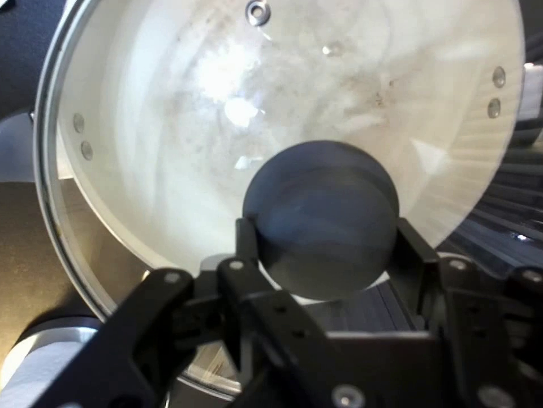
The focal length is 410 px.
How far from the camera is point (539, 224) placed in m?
0.233

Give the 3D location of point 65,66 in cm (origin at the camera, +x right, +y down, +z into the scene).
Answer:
(-9.2, -6.1, 17.9)

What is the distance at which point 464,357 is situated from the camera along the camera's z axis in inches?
3.24

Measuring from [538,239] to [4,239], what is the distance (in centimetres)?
38.4

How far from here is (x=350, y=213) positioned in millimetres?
154

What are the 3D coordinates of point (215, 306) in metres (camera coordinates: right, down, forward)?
(-0.016, 0.029, 0.115)

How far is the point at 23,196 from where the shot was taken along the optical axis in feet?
1.066

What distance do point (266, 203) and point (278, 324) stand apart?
0.249 feet

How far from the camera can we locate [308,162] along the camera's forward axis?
0.542 ft

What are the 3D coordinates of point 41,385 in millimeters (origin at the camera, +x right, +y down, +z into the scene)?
(-190, 150, 332)

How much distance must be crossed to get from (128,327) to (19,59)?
269 mm

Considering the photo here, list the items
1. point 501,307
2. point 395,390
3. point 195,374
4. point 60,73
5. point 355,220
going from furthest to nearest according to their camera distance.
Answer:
point 195,374 > point 60,73 > point 355,220 > point 501,307 > point 395,390

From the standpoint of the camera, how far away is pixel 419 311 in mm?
140

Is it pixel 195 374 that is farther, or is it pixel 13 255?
pixel 13 255

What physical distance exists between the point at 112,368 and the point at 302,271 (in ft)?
0.294

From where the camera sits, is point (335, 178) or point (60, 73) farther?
point (60, 73)

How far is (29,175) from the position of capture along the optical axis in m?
0.260

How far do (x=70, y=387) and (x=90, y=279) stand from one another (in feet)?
0.486

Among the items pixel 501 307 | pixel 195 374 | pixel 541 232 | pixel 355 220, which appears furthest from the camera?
pixel 541 232

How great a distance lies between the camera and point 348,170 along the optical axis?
0.160 m

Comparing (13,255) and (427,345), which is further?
(13,255)

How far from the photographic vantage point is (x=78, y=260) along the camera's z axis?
0.691ft

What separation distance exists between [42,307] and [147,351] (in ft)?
1.118
